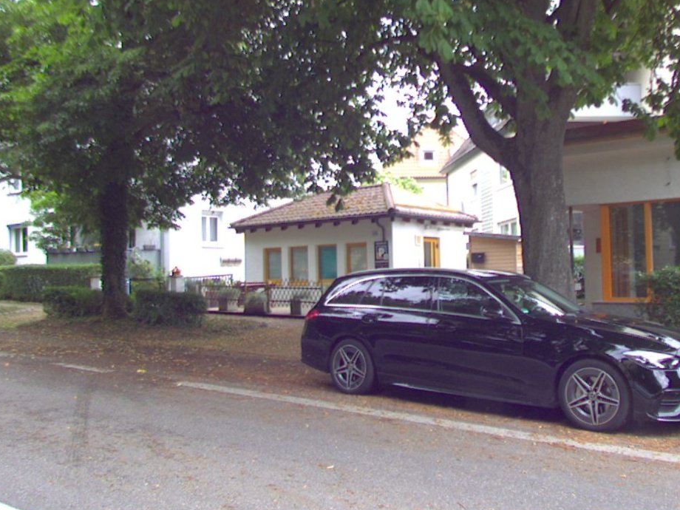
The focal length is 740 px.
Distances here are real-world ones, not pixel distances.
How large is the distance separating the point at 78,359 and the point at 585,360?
8.44 meters

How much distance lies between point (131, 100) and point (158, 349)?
174 inches

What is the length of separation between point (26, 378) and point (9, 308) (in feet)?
59.5

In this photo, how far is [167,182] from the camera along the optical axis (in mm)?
18841

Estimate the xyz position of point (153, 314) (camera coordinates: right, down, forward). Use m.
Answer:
(-3.96, 1.23, 15.70)

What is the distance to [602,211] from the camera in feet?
48.4

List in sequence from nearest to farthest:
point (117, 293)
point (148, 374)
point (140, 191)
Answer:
point (148, 374) < point (117, 293) < point (140, 191)

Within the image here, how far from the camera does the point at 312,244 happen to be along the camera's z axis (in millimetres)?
22897

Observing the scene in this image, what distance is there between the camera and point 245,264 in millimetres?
30032

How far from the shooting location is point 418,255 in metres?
22.0

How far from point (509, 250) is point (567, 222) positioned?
1123cm

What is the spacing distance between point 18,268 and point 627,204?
2830cm

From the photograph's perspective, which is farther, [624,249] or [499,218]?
[499,218]

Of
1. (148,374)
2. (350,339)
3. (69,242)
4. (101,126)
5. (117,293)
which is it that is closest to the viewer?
(350,339)

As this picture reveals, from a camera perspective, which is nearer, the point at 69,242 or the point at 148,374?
the point at 148,374

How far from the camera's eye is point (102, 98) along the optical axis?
40.2 feet

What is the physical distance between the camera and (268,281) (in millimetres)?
24269

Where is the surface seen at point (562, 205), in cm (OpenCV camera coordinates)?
(303, -65, 998)

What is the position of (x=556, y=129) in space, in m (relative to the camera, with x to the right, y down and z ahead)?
(2.94, -1.65, 9.94)

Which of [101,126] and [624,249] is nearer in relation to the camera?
[101,126]

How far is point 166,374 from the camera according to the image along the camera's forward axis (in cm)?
1025

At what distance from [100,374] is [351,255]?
1251cm

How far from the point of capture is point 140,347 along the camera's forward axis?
45.9 ft
